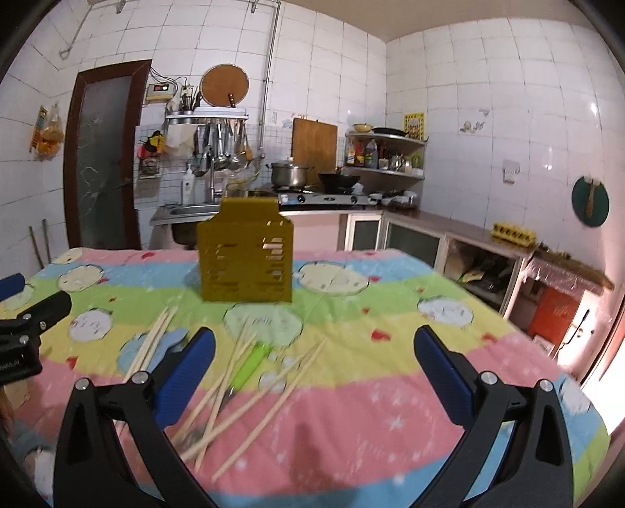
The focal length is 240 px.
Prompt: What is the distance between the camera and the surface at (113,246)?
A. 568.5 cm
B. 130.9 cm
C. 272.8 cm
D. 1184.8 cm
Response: B

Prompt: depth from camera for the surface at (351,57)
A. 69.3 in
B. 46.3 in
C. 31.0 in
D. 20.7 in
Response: A

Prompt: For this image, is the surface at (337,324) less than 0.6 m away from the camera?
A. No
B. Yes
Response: B

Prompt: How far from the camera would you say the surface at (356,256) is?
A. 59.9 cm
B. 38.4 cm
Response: A

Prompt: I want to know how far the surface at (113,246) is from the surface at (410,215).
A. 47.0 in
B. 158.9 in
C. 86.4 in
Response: C

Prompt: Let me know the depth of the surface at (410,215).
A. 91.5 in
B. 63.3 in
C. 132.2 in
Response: B

